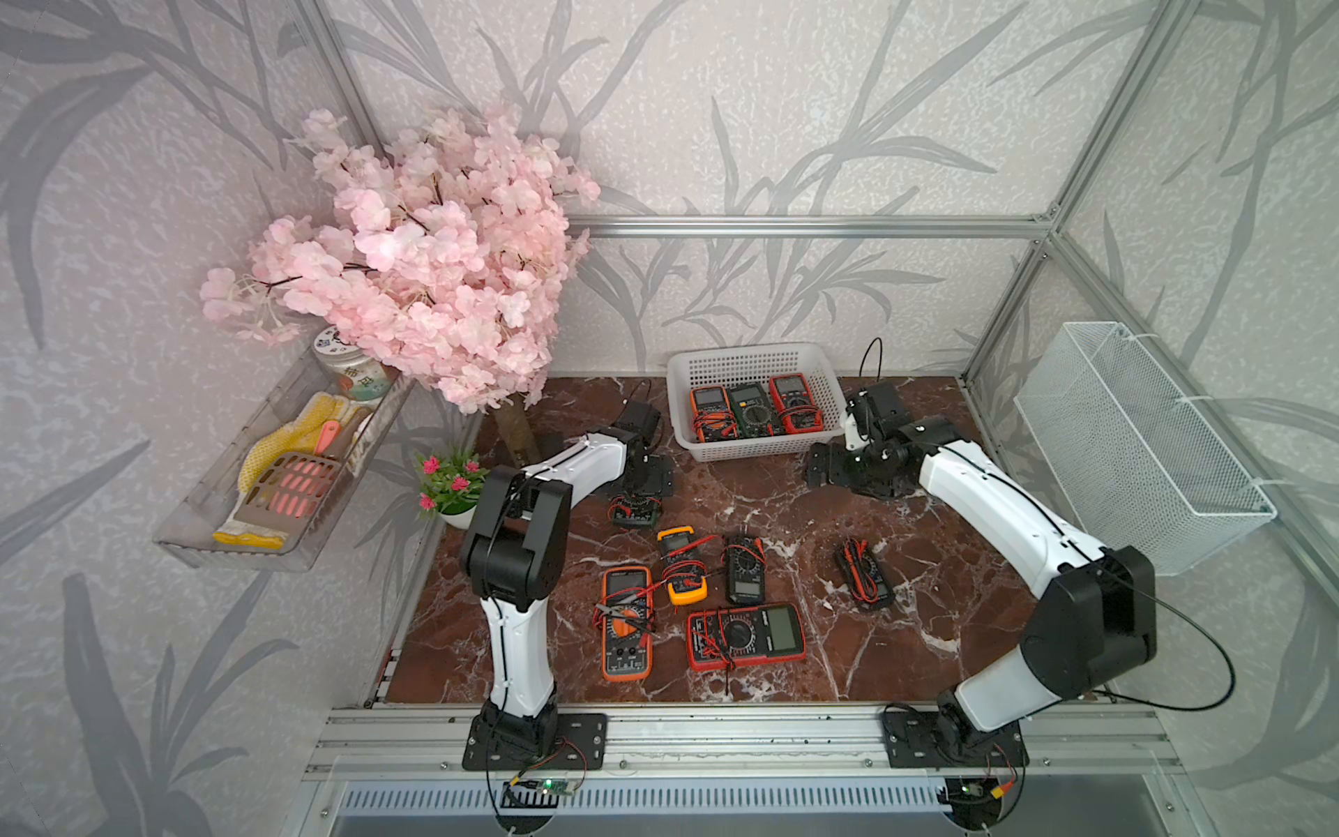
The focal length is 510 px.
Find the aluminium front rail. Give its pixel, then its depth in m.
(830, 748), 0.752 m
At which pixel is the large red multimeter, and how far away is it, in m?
(717, 639), 0.811 m
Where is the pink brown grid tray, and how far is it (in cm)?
(293, 488), 61.6 cm
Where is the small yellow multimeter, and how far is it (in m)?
(689, 585), 0.860 m
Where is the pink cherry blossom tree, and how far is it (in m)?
(449, 253), 0.538 m
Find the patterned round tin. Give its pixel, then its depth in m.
(361, 376), 0.723 m
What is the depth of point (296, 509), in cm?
60.6
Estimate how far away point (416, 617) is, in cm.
87.4
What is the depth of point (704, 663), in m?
0.799
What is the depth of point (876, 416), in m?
0.681
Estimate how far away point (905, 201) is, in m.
0.956
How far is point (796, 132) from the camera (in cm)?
86.1
